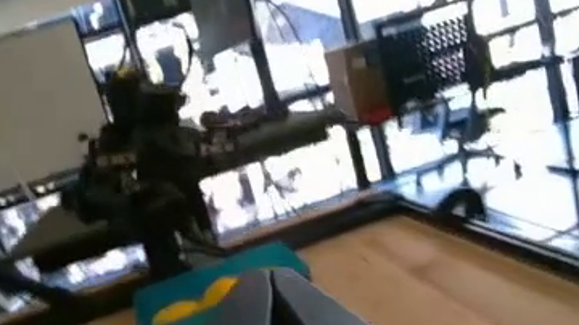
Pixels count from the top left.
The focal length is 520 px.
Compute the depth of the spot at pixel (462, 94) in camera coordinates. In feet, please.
9 ft

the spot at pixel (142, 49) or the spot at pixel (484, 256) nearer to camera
The spot at pixel (484, 256)

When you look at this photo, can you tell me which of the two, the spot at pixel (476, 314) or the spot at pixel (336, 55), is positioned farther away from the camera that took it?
The spot at pixel (336, 55)

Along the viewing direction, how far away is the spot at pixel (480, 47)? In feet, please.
9 ft

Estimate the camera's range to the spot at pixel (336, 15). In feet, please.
12 ft

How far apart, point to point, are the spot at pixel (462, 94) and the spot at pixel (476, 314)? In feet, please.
7 ft

